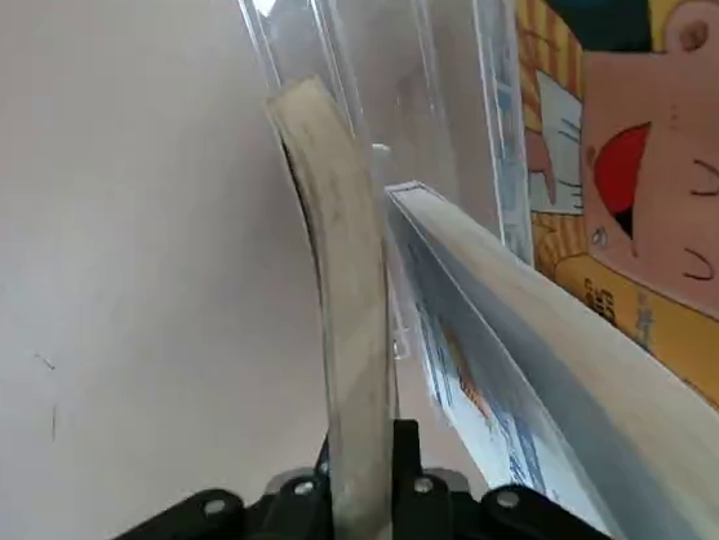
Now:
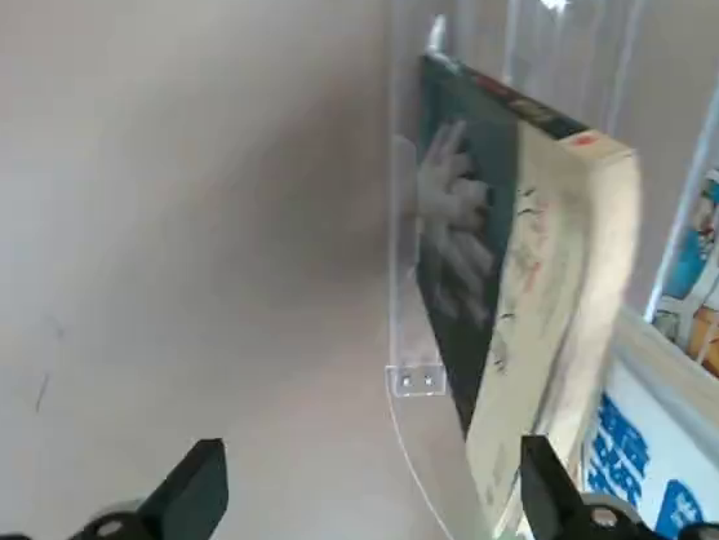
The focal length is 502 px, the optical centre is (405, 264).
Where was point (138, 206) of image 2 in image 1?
[84, 236]
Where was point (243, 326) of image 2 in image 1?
[211, 328]
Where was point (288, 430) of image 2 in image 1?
[283, 418]
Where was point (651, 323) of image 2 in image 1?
[503, 239]
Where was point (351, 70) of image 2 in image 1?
[234, 68]
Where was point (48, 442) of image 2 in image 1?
[73, 467]
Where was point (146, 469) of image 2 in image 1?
[166, 477]
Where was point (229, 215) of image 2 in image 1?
[166, 227]
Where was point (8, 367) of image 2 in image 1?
[17, 405]
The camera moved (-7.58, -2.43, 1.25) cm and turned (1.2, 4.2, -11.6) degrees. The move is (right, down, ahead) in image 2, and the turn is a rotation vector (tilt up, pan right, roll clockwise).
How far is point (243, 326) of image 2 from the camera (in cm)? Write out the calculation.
In image 1: (211, 328)
Lens distortion: small
Corrected for the turn = (211, 328) rotated by (-1.2, -4.2, 11.6) degrees = (157, 295)
Disparity in x = 157 - 243 = -86 px
Pixels from centre = 157 - 405 = -248 px
Depth = (focal length * move right - pixels from centre * move ahead) / disparity = (502 * (-7.58) - (-248) * 1.25) / (-86) = (-3805.16 - (-310)) / (-86) = -3495.16 / (-86) = 40.6 cm
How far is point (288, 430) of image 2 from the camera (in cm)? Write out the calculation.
In image 1: (283, 418)
Lens distortion: small
Corrected for the turn = (283, 418) rotated by (-1.2, -4.2, 11.6) degrees = (212, 401)
Disparity in x = 212 - 288 = -76 px
Pixels from centre = 212 - 405 = -193 px
Depth = (focal length * move right - pixels from centre * move ahead) / disparity = (502 * (-7.58) - (-193) * 1.25) / (-76) = (-3805.16 - (-241.25)) / (-76) = -3563.91 / (-76) = 46.9 cm
